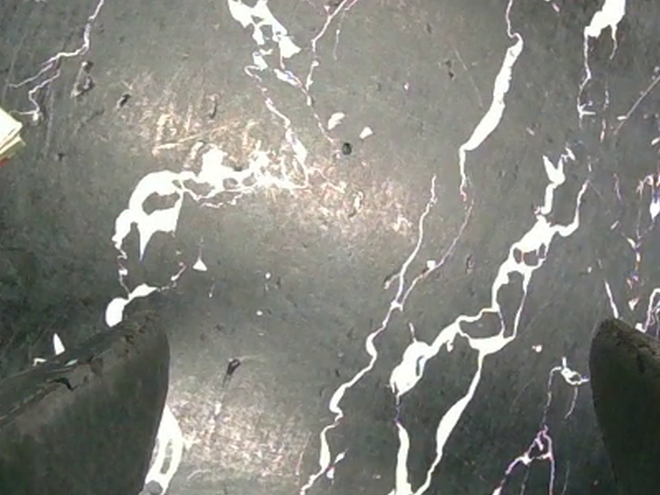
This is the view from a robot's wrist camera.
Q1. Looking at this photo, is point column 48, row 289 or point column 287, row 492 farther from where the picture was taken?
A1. Point column 287, row 492 is the more distant one.

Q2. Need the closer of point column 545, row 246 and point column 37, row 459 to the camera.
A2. Point column 37, row 459 is nearer the lens.

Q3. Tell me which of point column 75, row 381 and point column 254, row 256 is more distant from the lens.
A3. I think point column 254, row 256.

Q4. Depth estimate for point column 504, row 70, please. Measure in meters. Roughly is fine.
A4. Approximately 0.26 meters.

